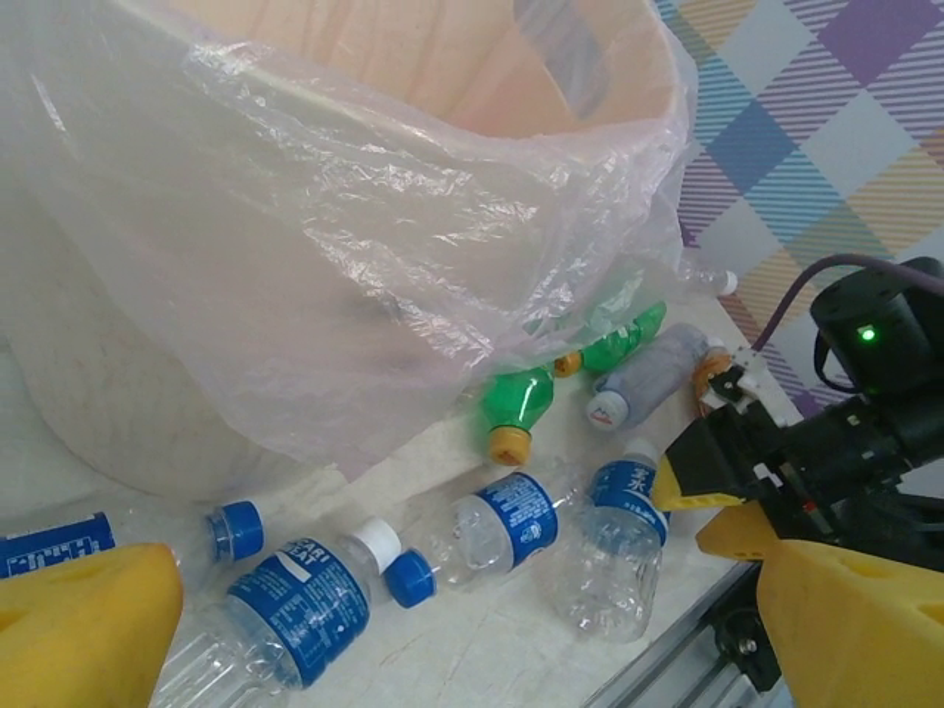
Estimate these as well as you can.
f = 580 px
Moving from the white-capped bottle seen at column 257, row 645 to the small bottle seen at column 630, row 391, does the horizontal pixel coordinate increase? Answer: yes
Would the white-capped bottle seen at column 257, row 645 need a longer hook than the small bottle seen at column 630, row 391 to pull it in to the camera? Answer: no
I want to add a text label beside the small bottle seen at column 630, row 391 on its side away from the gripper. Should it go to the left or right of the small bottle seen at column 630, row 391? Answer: right
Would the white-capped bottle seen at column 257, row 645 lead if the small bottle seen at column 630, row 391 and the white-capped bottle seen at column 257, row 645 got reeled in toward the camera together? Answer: yes
